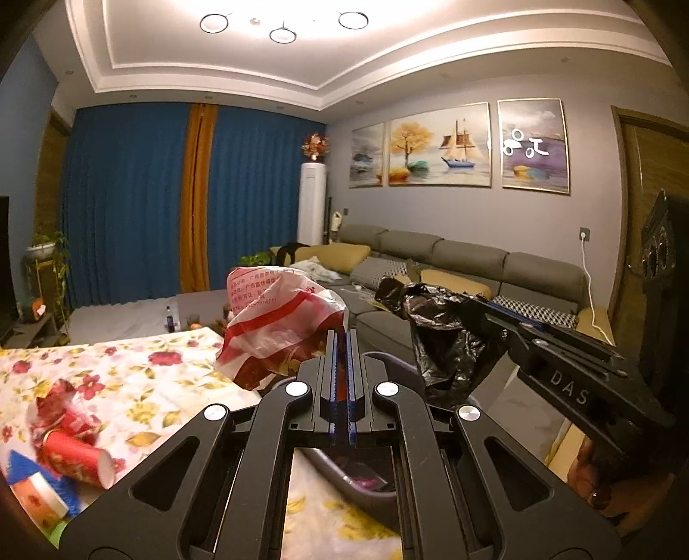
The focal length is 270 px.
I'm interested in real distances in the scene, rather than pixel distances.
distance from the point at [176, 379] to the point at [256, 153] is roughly 329.3 centimeters
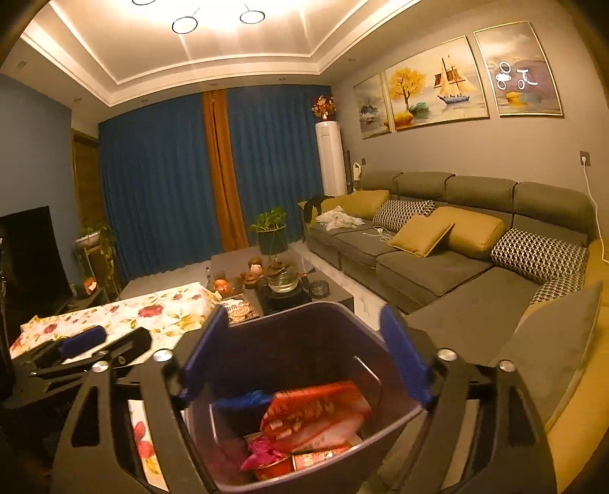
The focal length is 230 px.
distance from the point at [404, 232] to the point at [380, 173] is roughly 127.4 centimeters
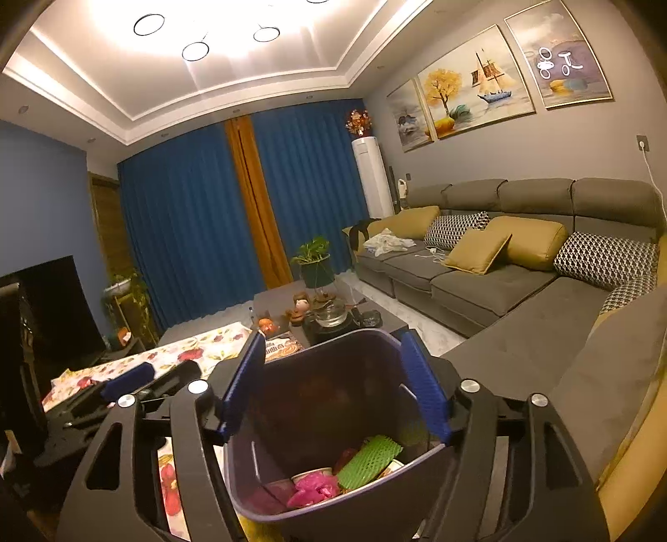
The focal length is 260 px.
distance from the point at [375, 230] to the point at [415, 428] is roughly 266.3 centimeters
